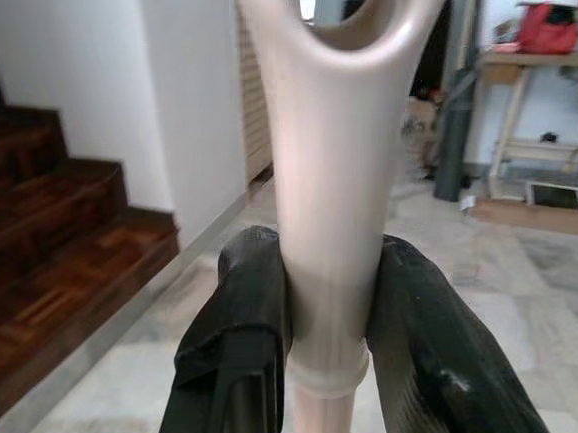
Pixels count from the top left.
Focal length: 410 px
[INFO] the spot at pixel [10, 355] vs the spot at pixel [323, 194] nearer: the spot at pixel [323, 194]
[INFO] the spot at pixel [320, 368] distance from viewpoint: 4 inches
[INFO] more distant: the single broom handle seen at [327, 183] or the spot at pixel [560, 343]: the spot at pixel [560, 343]
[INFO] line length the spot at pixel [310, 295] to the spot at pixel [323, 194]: 1 inch
